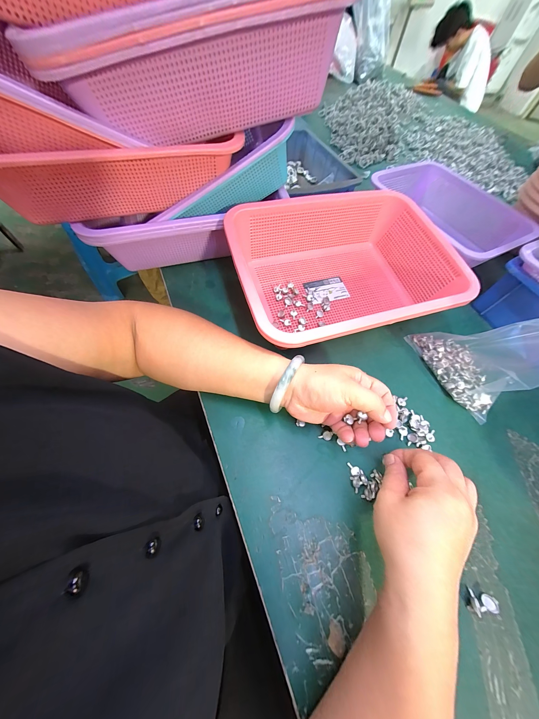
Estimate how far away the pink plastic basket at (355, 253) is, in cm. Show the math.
Endpoints: (244, 295), (450, 243)
Actual span: about 30.9 cm
Span in pixels = sqrt((450 - 244)^2 + (295 - 243)^2) = 212 px
Focal length: about 230 px
Distance = focal length * actual span / span in pixels = 230 * 30.9 / 212 = 33.5 cm
